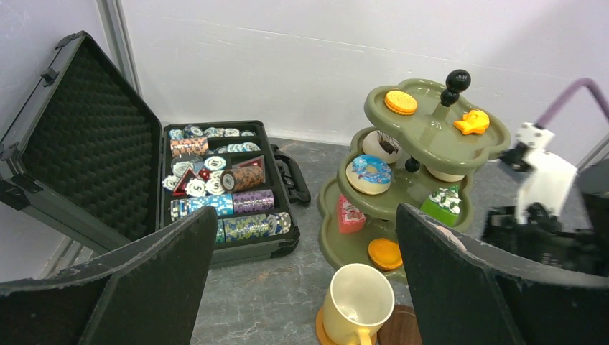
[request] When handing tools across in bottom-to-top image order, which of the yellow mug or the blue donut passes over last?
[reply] the blue donut
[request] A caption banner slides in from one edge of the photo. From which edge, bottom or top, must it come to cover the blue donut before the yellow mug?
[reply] top
